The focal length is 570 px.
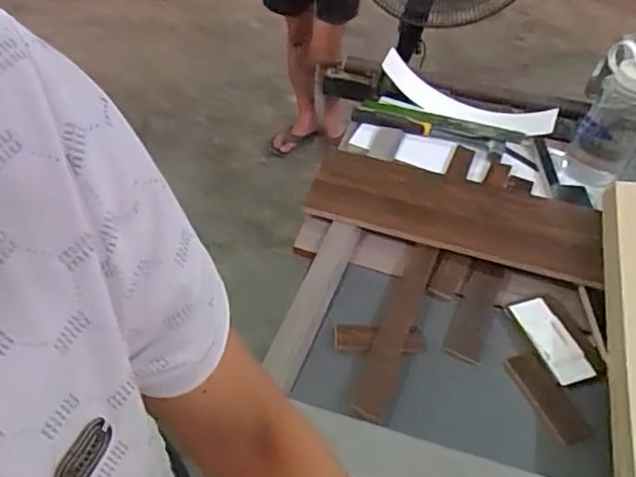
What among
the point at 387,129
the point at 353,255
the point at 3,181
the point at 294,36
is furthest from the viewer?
the point at 294,36

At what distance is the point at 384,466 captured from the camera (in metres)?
0.621

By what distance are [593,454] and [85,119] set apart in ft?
2.195

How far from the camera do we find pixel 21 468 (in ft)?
0.708

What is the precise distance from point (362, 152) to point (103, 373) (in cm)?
82.4

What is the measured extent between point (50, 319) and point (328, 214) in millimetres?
695

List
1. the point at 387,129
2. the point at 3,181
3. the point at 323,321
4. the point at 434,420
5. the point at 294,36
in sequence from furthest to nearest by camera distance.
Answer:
the point at 294,36, the point at 387,129, the point at 323,321, the point at 434,420, the point at 3,181

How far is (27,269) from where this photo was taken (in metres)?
0.208

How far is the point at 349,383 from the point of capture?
2.350ft

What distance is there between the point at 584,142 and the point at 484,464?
0.629 metres

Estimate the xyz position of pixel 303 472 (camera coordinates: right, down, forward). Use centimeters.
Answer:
(-1.0, 15.1, 36.7)

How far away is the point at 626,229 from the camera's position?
83.7cm

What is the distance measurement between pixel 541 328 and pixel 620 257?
155 millimetres

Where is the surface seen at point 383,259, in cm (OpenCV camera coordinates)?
(9.7, 3.2, 86.3)

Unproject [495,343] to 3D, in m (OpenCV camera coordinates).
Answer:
(0.232, 0.138, 0.768)

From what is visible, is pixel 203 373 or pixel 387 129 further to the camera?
pixel 387 129

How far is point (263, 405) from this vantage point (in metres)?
0.356

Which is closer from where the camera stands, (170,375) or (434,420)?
(170,375)

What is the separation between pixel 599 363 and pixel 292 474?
53.3 cm

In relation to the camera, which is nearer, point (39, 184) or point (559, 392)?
point (39, 184)

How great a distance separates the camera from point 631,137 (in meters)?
0.954

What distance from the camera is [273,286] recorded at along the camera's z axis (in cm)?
147.9

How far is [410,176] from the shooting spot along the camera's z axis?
3.168 feet
